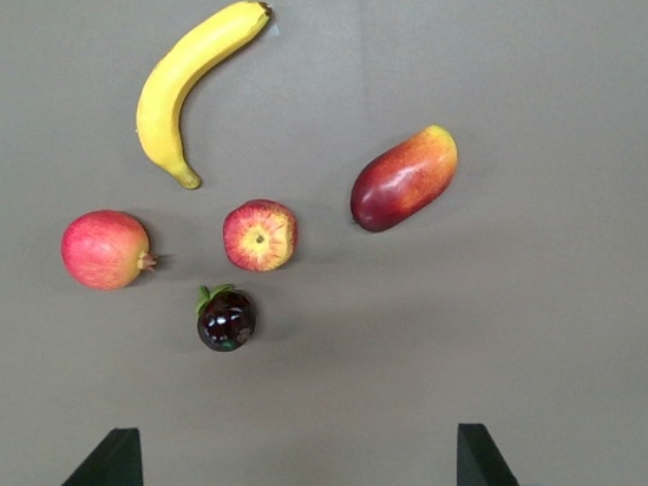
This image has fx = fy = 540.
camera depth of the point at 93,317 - 0.579 metres
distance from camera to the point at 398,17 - 0.512 metres
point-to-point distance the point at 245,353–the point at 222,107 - 0.261 metres
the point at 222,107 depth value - 0.531 metres
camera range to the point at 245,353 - 0.586 metres
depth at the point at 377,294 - 0.570 metres
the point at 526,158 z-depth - 0.539 metres
